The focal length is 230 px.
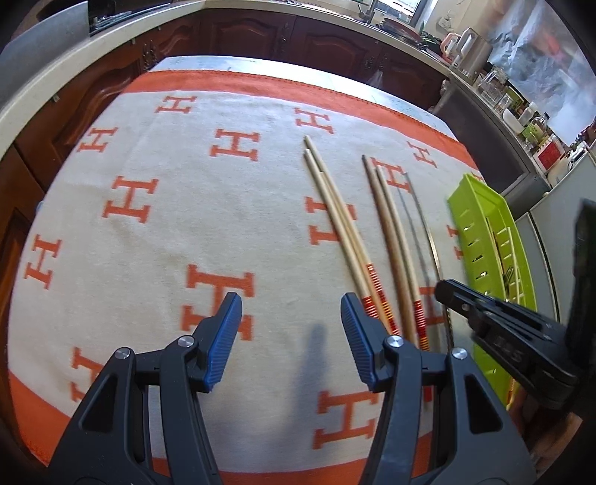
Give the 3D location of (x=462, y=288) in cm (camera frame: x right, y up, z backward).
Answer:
(13.3, -4.3, -13.9)

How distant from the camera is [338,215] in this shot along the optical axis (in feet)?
0.619

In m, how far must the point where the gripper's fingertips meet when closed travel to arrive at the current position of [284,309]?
0.020

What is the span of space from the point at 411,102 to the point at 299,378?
1.172 metres

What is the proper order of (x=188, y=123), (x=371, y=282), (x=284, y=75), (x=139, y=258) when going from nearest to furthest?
(x=139, y=258) → (x=371, y=282) → (x=188, y=123) → (x=284, y=75)

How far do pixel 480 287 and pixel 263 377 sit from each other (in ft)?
0.733

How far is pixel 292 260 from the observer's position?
0.532 feet

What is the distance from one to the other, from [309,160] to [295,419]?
214 millimetres

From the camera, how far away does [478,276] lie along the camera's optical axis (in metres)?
0.180

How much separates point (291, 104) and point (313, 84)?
0.311 ft

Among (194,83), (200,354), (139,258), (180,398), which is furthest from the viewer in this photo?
(194,83)

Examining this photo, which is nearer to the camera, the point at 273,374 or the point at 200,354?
the point at 200,354

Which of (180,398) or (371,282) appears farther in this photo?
(371,282)

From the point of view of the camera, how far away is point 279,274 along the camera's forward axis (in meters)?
0.155

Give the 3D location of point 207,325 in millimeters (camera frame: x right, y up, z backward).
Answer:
(-36, -38, -87)

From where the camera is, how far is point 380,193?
0.705 ft

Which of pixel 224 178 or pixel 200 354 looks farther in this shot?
pixel 224 178

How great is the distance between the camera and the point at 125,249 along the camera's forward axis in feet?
0.442

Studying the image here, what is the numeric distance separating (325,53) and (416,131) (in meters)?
0.652

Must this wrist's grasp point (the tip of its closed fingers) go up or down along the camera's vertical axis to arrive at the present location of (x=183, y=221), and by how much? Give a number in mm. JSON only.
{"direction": "up", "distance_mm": 45}

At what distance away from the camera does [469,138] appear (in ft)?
2.110

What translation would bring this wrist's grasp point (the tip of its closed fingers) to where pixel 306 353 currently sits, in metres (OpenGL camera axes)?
(0.010, -0.042, -0.002)

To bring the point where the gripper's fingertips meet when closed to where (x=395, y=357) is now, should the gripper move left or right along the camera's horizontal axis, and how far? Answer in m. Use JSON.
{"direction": "right", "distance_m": 0.038}

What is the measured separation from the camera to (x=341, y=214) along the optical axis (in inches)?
7.51

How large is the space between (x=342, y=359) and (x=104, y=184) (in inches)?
9.53

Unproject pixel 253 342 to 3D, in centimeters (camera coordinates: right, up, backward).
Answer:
(-2.4, -6.7, -12.9)

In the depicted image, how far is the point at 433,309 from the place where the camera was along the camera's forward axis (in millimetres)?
169
